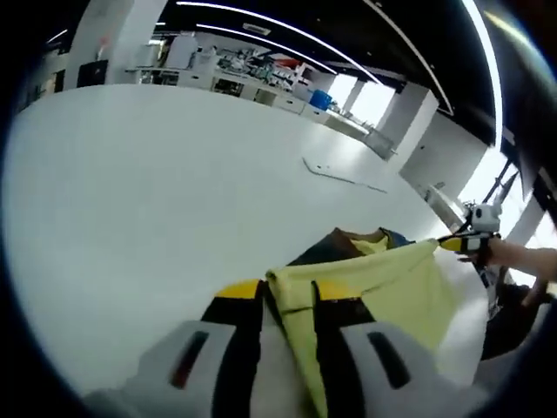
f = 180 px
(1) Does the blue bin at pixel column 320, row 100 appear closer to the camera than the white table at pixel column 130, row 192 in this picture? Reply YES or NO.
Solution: NO
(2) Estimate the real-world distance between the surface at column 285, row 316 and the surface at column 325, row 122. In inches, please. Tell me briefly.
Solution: 112.8 inches
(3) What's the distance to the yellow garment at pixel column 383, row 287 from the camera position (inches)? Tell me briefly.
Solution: Around 7.0 inches.
